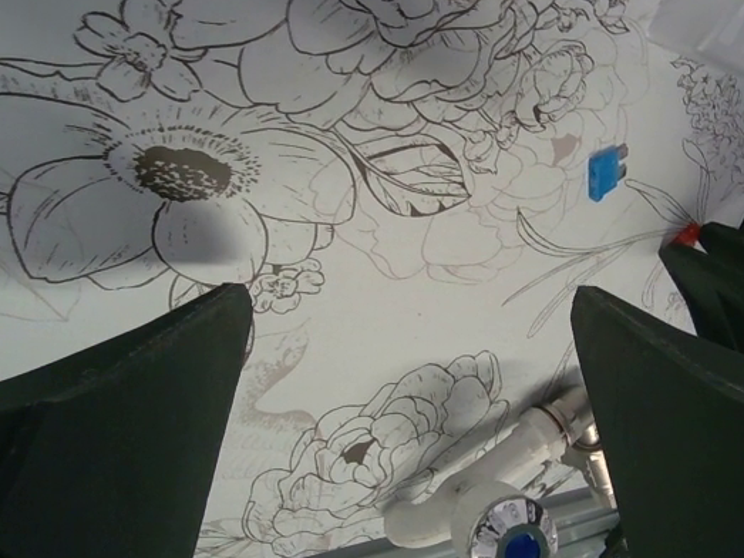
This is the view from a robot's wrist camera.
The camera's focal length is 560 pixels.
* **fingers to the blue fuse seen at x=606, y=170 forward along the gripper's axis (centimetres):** 7.4
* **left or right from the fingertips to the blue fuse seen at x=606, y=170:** right
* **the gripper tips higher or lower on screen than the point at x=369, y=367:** higher
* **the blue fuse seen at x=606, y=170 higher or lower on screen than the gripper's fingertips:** higher
